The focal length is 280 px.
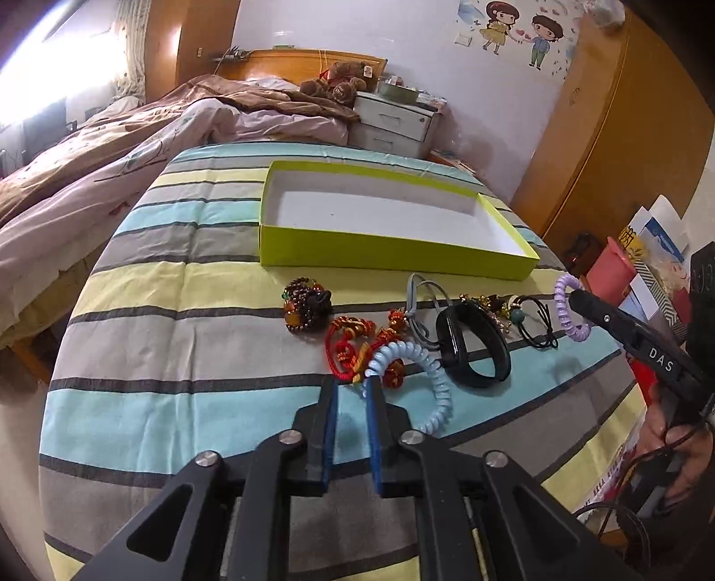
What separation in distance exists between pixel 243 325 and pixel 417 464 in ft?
0.42

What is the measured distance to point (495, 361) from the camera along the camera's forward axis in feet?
0.59

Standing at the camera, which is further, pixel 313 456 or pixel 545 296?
pixel 545 296

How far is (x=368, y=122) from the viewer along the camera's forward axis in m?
1.13

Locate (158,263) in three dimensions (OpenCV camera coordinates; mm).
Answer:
(-147, -37, 166)

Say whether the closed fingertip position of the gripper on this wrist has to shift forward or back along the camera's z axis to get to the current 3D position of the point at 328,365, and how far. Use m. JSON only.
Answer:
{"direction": "forward", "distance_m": 0.022}

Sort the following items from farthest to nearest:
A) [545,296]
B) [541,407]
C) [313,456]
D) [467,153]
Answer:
[467,153] → [545,296] → [541,407] → [313,456]

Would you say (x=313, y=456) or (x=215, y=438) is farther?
(x=215, y=438)

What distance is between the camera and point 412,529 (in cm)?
9.9

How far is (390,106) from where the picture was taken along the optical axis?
103.2 cm

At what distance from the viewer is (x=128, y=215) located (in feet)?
0.67

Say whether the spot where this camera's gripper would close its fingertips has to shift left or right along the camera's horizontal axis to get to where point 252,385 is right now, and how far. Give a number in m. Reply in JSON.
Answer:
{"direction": "left", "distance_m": 0.053}

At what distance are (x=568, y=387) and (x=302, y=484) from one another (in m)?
0.23

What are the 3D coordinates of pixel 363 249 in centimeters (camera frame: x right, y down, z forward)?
(0.7, -4.7, 19.9)

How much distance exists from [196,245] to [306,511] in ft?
0.66

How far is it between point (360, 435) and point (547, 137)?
1.74 meters

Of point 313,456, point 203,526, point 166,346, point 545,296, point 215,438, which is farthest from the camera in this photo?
point 545,296

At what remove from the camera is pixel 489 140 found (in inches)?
50.88

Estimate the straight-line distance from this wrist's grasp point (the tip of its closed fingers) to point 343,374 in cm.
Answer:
1.9

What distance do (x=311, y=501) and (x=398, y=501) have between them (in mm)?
42

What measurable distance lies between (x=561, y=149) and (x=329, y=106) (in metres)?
1.13

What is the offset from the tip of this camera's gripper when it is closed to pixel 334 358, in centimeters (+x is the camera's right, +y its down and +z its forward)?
(-1.1, -0.9, 2.5)

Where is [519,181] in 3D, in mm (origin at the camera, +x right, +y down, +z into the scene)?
(1053, -841, 1377)

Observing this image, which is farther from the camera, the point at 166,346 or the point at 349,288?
the point at 349,288

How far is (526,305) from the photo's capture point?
241mm

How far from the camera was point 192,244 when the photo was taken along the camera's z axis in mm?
190

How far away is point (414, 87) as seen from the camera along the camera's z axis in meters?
1.16
